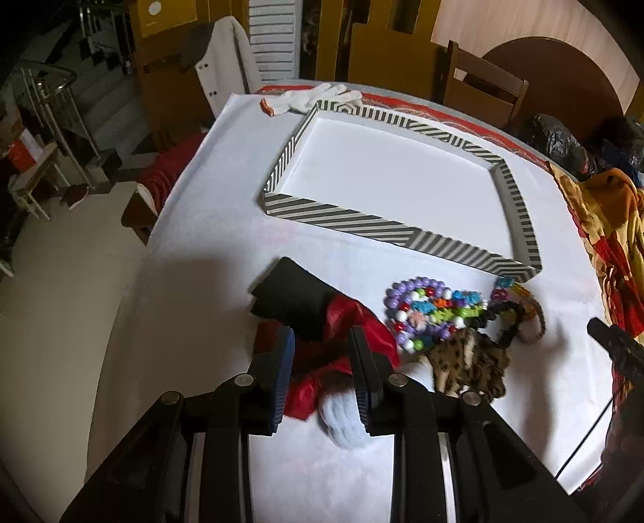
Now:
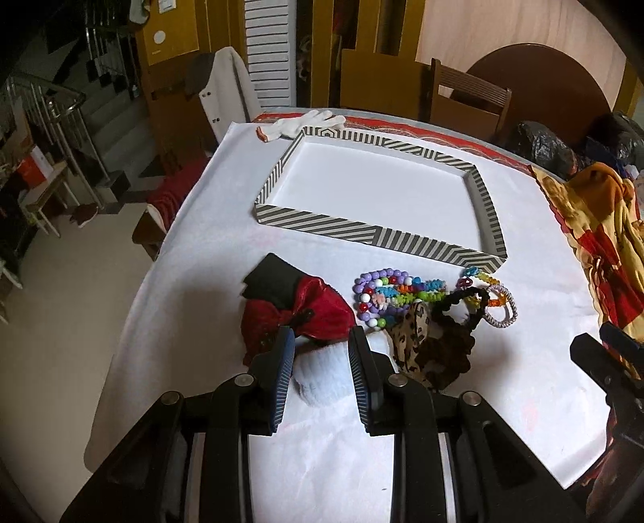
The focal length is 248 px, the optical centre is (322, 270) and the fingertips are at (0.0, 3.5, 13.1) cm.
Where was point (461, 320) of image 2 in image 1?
[497, 337]
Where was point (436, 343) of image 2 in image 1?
[474, 367]
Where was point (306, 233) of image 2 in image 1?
[326, 230]
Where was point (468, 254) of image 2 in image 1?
[505, 263]
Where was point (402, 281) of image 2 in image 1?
[440, 293]
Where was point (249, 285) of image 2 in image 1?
[259, 298]
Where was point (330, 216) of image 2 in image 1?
[358, 212]
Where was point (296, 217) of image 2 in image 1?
[315, 211]
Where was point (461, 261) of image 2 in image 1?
[497, 270]
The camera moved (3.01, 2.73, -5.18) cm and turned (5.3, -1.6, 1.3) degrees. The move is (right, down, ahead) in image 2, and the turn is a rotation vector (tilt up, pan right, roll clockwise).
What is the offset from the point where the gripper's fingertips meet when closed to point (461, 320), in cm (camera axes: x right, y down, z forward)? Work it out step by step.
Same point in image 1: (497, 337)
Lens distortion: too large to triangulate
Depth by eye ≈ 24.8 cm
Right of the camera ≈ 16.0 cm
Down from the camera ≈ 5.7 cm
Offset = (right, down, depth) − fingertips = (16.0, 5.7, 24.8) − (0.0, 3.5, 13.1) = (16.0, 2.2, 11.7) cm
Would the fingertips close on that exact spot? no
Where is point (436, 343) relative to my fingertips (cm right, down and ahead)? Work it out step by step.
Same point in image 1: (474, 367)
Lens distortion: too large to triangulate
Depth by eye ≈ 21.5 cm
Right of the camera ≈ 11.1 cm
Down from the camera ≈ 7.1 cm
Offset = (right, down, depth) − fingertips = (11.1, 7.1, 21.5) − (0.0, 3.5, 13.1) = (11.1, 3.6, 8.4) cm
Would the fingertips close on that exact spot? no
